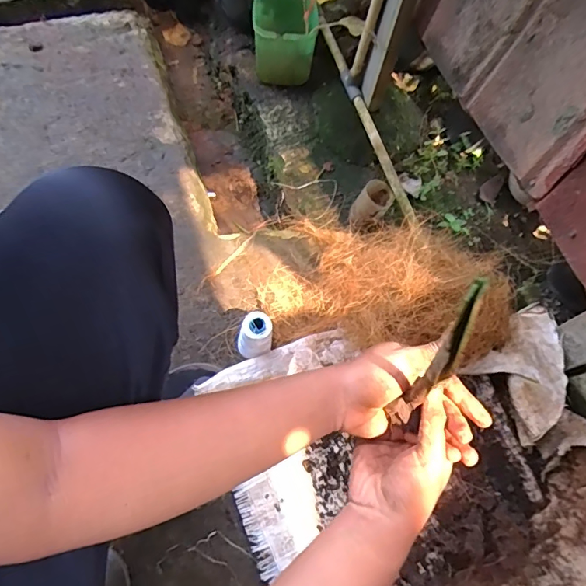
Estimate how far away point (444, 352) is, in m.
0.312
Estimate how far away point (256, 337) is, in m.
0.742
